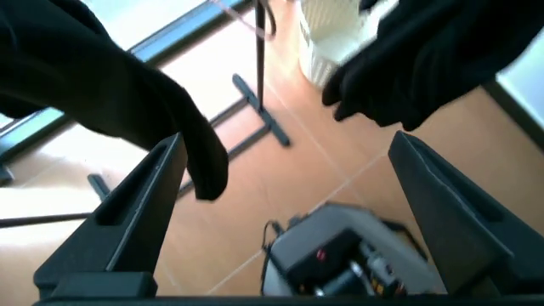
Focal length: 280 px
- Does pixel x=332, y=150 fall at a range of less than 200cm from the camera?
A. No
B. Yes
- B
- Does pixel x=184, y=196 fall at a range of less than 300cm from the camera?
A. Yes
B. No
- A
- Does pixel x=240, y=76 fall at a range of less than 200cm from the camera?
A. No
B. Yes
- B
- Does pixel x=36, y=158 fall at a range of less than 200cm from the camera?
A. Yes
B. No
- A
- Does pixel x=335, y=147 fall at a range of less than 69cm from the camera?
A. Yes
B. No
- B
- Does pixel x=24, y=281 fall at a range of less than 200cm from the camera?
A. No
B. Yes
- B
